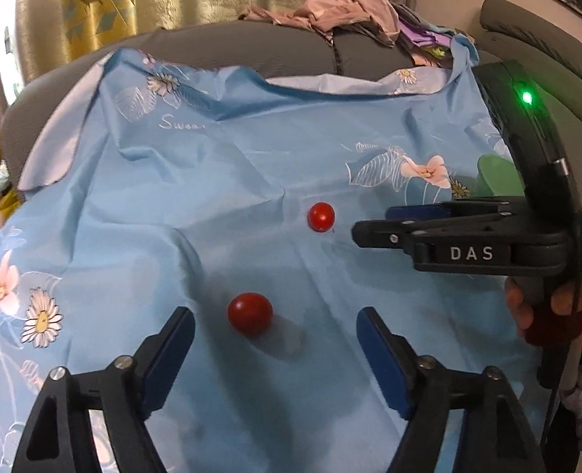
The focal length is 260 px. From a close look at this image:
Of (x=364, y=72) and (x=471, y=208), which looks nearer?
(x=471, y=208)

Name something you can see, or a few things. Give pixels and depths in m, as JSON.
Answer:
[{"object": "grey sofa seat", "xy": [237, 51], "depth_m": 0.390}, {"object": "blue cloth", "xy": [196, 180], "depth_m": 0.250}]

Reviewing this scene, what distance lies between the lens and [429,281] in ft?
0.709

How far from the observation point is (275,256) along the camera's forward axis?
22.7 cm

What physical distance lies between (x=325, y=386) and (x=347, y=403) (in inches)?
0.81

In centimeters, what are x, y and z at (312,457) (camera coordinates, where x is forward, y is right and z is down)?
(11.7, 1.6, 14.1)

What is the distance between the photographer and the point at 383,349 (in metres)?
0.084

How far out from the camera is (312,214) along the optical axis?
0.244m

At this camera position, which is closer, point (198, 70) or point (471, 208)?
point (471, 208)

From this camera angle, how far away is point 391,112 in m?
0.497

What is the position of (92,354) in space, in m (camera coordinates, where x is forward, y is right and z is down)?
(0.139, -0.156, 0.092)

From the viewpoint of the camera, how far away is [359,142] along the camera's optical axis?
380mm

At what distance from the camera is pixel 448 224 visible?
118mm

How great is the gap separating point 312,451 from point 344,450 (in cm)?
2.2

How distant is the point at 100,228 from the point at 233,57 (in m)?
0.390

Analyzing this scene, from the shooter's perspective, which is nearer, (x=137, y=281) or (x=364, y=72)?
(x=137, y=281)

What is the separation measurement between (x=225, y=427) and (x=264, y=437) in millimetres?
23

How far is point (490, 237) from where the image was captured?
0.084m
